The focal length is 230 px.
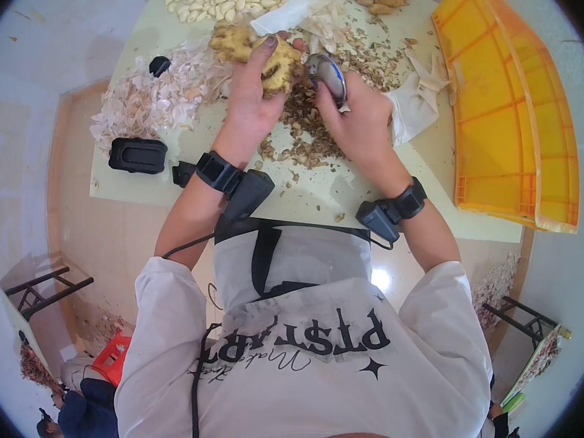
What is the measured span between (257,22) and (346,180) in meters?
0.279

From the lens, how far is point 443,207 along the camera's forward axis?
322 millimetres

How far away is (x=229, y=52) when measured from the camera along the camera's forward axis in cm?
19.6

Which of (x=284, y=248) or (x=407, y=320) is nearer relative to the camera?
(x=407, y=320)

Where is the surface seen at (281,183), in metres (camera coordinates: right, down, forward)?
(-0.014, -0.049, 0.312)

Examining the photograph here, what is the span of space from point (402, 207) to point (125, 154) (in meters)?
0.430

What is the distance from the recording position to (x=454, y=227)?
0.326 meters

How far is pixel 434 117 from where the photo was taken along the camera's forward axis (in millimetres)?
286

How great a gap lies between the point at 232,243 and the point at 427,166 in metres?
0.414

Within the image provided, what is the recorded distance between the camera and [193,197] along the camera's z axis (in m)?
0.257

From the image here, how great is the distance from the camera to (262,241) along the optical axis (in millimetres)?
456

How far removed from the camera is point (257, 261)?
1.422 feet

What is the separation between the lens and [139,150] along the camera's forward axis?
28.3 cm

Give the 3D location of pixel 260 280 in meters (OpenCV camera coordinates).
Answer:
(-0.059, 0.116, 0.408)

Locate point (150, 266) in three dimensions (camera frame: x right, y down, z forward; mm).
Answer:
(-194, 68, 261)

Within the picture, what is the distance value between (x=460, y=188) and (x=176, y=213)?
1.487ft

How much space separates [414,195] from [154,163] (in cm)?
37.0

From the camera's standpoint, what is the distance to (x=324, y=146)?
1.003 feet

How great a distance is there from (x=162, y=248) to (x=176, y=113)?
203 millimetres
